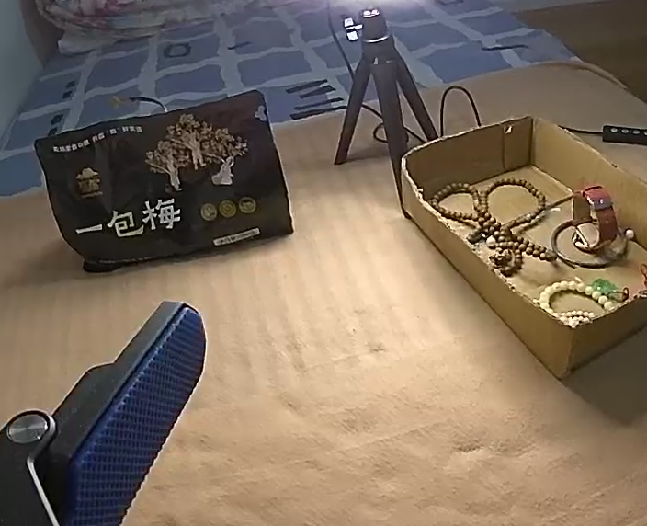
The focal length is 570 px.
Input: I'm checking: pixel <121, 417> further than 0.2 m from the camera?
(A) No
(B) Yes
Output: (A) No
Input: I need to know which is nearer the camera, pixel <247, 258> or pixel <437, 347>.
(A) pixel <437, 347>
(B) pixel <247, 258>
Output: (A) pixel <437, 347>
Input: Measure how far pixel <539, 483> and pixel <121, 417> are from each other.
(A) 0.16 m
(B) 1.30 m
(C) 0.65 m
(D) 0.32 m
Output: (D) 0.32 m
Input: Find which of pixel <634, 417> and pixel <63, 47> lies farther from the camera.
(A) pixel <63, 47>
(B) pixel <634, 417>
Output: (A) pixel <63, 47>
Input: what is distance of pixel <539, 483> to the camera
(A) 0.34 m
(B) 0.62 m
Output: (A) 0.34 m
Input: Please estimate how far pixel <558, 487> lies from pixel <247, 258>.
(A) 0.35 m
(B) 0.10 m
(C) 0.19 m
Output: (A) 0.35 m
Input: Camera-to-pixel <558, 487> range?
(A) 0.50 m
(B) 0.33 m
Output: (B) 0.33 m
